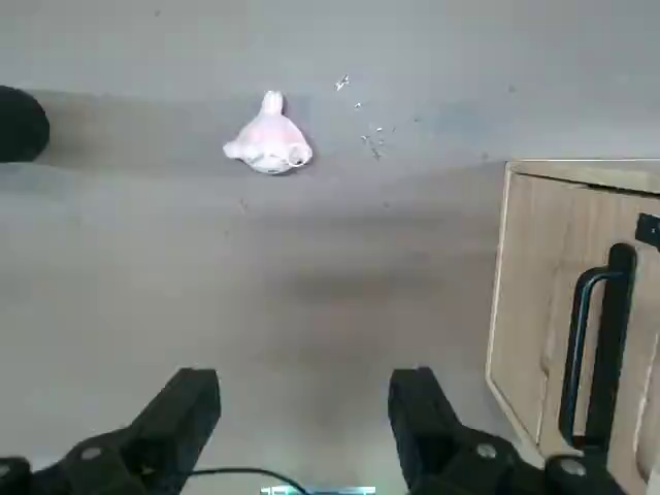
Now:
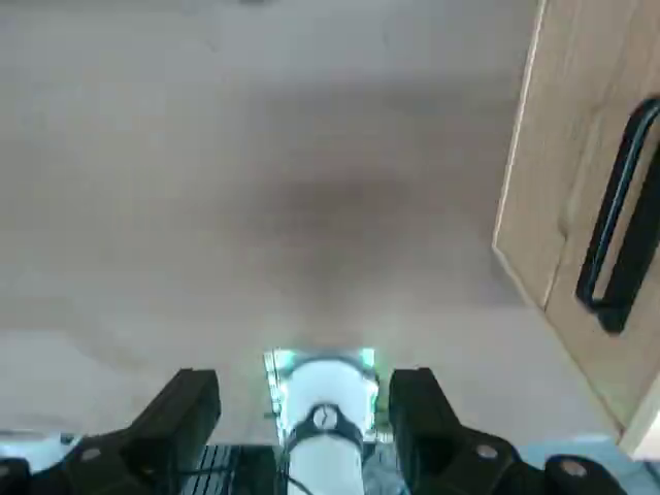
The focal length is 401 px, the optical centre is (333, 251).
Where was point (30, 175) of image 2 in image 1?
[69, 301]
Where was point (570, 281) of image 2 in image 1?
[554, 416]
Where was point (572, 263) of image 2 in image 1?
[555, 399]
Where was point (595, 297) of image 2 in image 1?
[576, 434]
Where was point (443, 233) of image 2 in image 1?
[439, 366]
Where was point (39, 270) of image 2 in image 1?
[51, 390]
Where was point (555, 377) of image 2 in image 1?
out of view
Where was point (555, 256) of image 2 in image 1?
[540, 392]
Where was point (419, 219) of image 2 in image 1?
[416, 352]
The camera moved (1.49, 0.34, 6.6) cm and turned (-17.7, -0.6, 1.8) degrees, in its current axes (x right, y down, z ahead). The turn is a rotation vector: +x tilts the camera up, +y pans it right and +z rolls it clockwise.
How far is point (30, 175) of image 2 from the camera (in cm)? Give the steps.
Match in image 1: (69, 301)
Lens distortion: small
Without the rotation = (69, 301) rotated by (17.7, 0.6, -1.8) degrees = (73, 184)
Shift in x = 73 - 30 = 43 px
Pixels from centre = 73 - 333 = -260 px
Depth = (focal length * move right - pixels from centre * move ahead) / shift = (401 * 1.49 - (-260) * 6.6) / 43 = (597.49 - (-1716)) / 43 = 2313.49 / 43 = 53.8 cm
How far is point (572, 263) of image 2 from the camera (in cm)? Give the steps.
Match in image 1: (555, 399)
Lens distortion: small
Without the rotation = (555, 399) rotated by (17.7, 0.6, -1.8) degrees = (550, 263)
Shift in x = 550 - 572 = -22 px
Pixels from centre = 550 - 333 = 217 px
Depth = (focal length * move right - pixels from centre * move ahead) / shift = (401 * 1.49 - 217 * 6.6) / (-22) = (597.49 - 1432.2) / (-22) = -834.71 / (-22) = 37.9 cm
